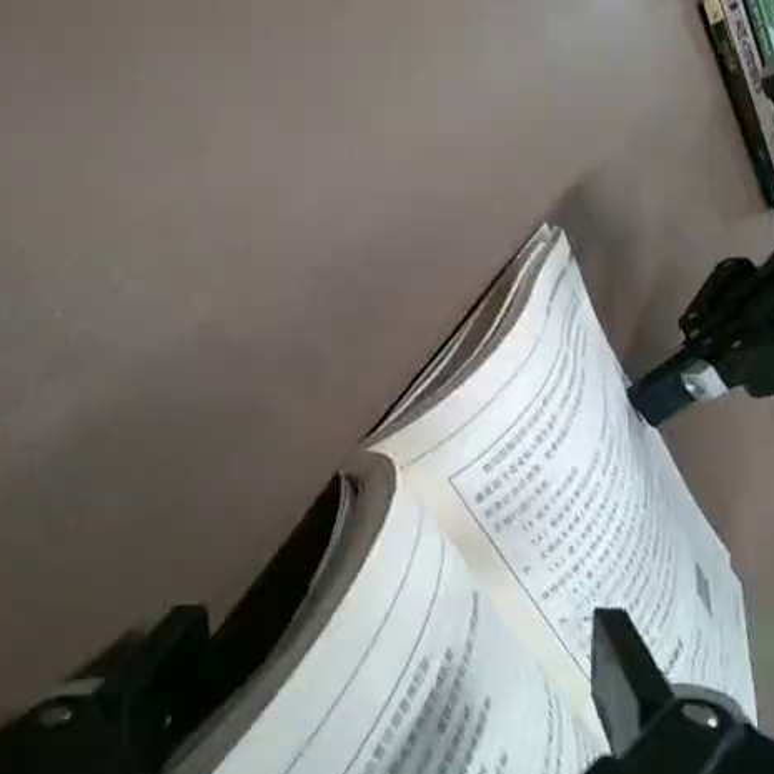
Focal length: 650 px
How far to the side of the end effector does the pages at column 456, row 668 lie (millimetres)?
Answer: right: 12 millimetres
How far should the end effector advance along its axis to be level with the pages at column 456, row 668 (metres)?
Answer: 0.008 metres
